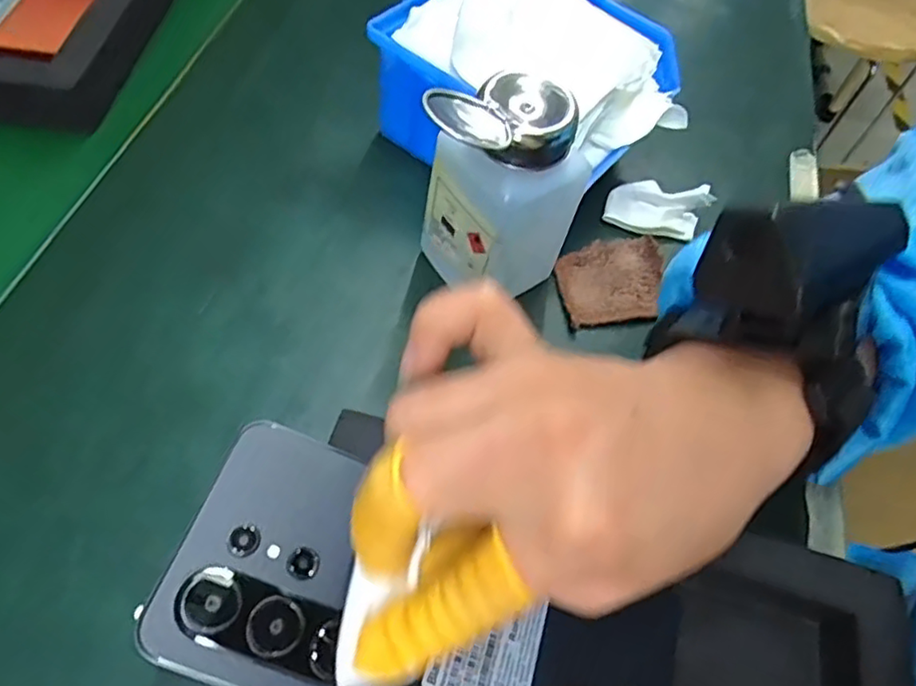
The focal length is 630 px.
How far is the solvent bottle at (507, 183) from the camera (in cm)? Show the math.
Endpoints: (514, 71), (515, 296)
Actual size ≈ 10.0 cm
Size in pixels = √((515 − 514)² + (296 − 71)²) = 225 px
Distance = focal length × actual size ÷ size in pixels = 630 × 10.0 ÷ 225 = 28.0 cm
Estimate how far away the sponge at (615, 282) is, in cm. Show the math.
Endpoints: (553, 272), (662, 272)
Actual size ≈ 5.6 cm
Size in pixels = 662 − 553 = 109 px
Distance = focal length × actual size ÷ size in pixels = 630 × 5.6 ÷ 109 = 32.4 cm
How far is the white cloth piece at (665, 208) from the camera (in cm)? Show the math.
Endpoints: (608, 193), (715, 201)
Actual size ≈ 6.0 cm
Size in pixels = √((715 − 608)² + (201 − 193)²) = 107 px
Distance = focal length × actual size ÷ size in pixels = 630 × 6.0 ÷ 107 = 35.3 cm
